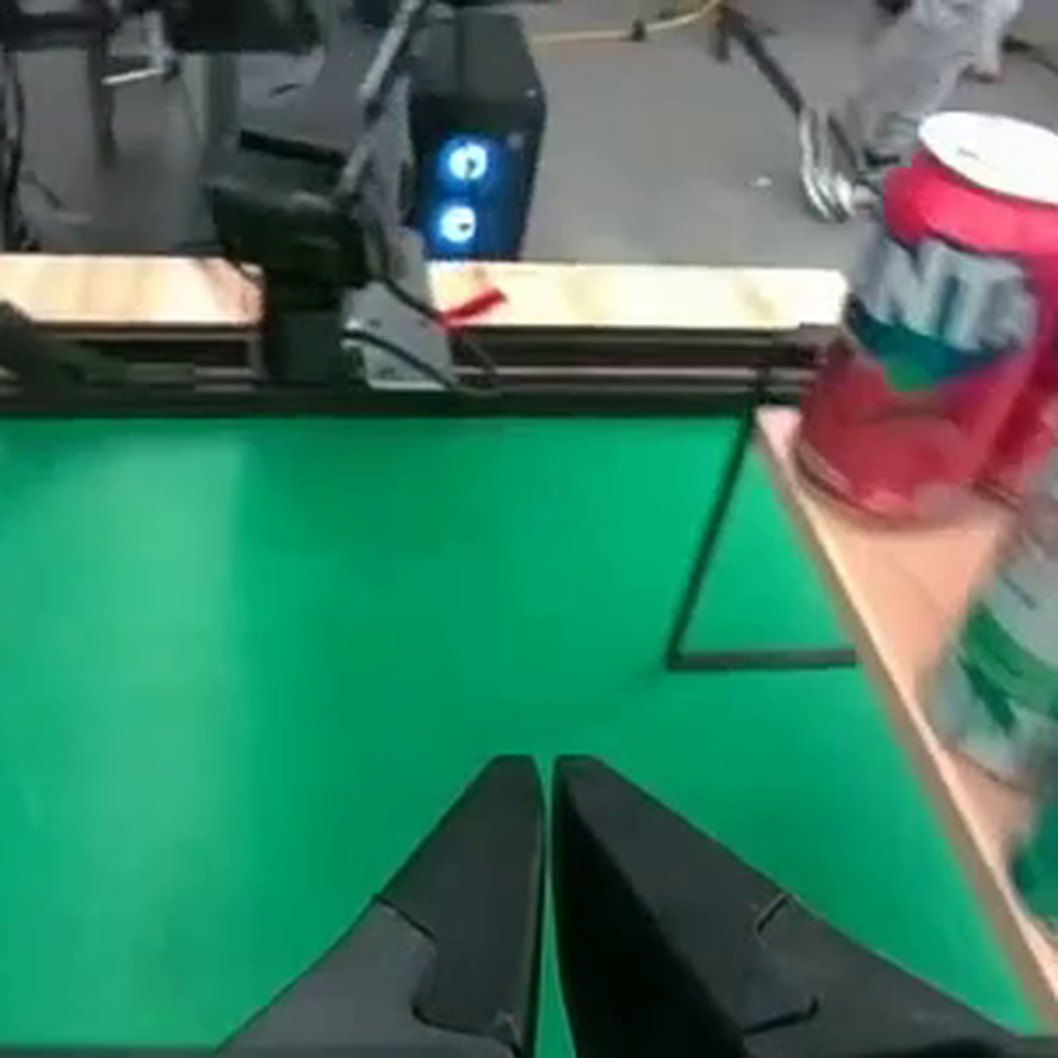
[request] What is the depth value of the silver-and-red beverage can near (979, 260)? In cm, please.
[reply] approximately 32.0 centimeters
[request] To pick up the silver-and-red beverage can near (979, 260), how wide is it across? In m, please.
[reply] approximately 0.061 meters
